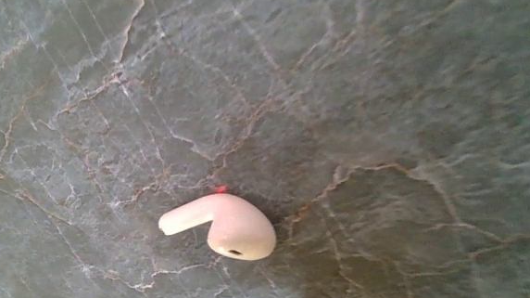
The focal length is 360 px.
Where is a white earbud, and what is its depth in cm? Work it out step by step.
Position in the image: (223, 227)
Endpoints: (211, 249), (231, 194)
Size in pixels = √((231 − 211)² + (249 − 194)²) = 59 px
Real size ≈ 1.5 cm
Depth = focal length × real size / size in pixels = 360 × 1.5 / 59 = 9.2 cm
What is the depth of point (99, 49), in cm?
9.0
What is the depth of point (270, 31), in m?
0.070
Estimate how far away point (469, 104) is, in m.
0.060
